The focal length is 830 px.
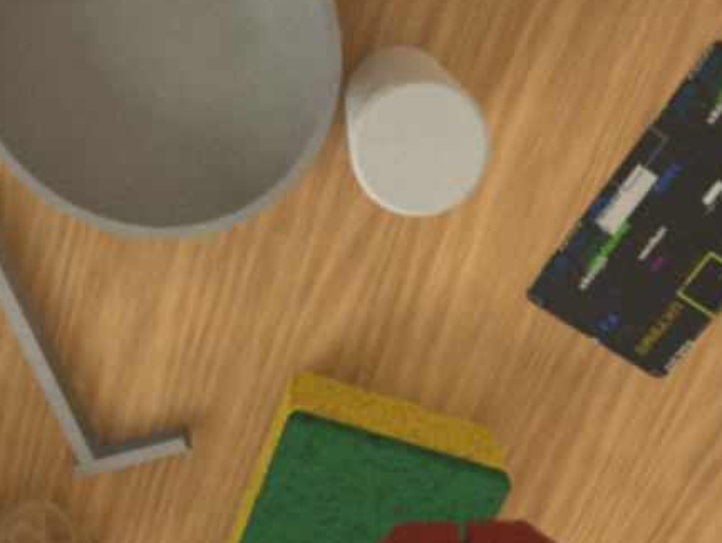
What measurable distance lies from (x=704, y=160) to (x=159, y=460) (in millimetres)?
182

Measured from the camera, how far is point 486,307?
24.1 centimetres

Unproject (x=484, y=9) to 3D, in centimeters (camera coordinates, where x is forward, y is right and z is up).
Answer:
(21.2, 3.1, 6.6)

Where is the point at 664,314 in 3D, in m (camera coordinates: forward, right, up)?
(0.243, 0.090, -0.013)

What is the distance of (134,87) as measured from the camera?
212 millimetres

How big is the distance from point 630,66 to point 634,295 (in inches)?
2.58

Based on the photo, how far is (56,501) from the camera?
0.259 m

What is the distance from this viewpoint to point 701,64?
21.8 centimetres

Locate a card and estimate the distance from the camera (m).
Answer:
(691, 212), 0.232 m

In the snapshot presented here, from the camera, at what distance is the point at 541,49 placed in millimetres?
216

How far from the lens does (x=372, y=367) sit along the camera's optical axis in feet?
0.808

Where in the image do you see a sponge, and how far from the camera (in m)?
(332,513), 0.229 m

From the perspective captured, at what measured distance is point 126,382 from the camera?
0.245m

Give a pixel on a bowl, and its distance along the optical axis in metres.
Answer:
[144, 59], 0.210 metres

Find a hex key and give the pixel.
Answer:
(49, 359)

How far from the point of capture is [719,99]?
0.221 m

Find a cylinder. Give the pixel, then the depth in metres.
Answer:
(414, 133), 0.164 metres
